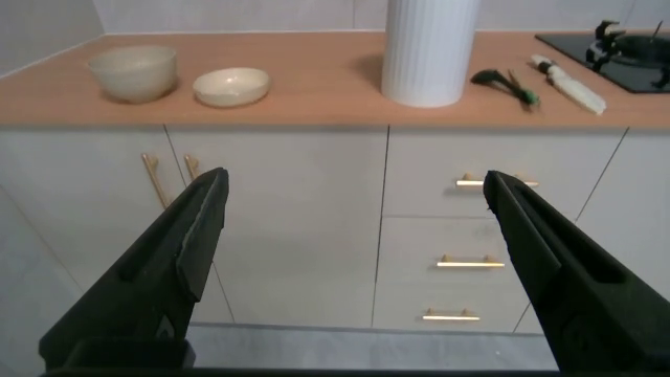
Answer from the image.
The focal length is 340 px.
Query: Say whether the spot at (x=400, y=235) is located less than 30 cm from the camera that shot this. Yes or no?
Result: No.
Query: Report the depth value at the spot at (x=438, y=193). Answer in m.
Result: 0.588 m from the camera.
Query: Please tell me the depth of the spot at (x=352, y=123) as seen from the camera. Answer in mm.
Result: 495 mm, roughly.
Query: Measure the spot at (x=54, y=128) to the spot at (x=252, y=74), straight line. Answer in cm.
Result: My estimate is 32.0 cm.
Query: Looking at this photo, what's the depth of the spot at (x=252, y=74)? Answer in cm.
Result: I'd estimate 58.8 cm.
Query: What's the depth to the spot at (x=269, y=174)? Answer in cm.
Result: It's about 58.1 cm away.
